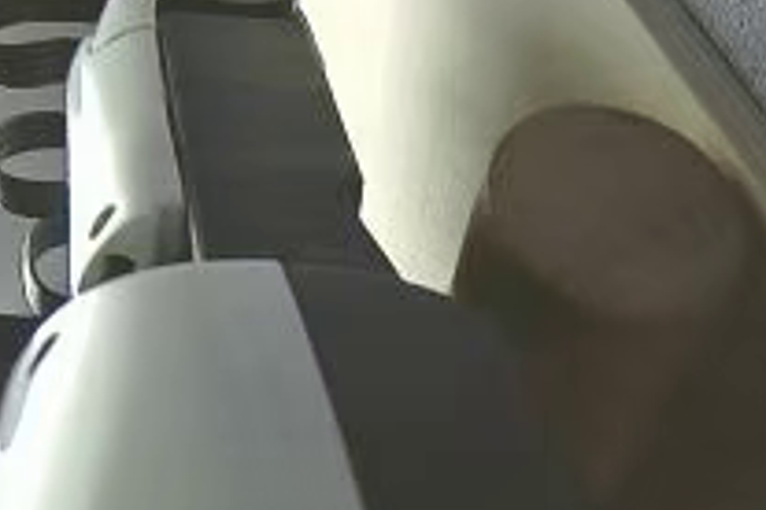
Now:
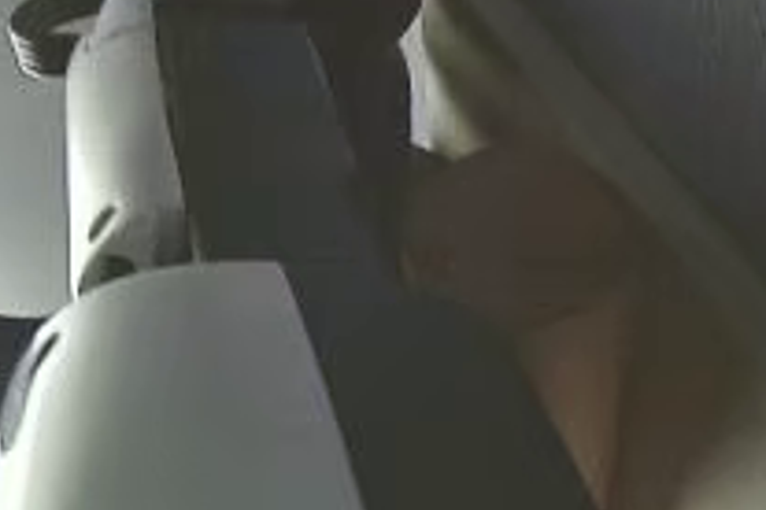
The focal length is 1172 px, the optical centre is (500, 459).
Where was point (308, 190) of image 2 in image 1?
on the gripper
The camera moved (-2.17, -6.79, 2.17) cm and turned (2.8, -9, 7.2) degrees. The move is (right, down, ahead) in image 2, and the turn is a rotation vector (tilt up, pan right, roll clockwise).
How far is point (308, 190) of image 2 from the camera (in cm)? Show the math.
Match in image 1: it moves with the camera, so can't triangulate
Estimated depth ≈ 10.2 cm
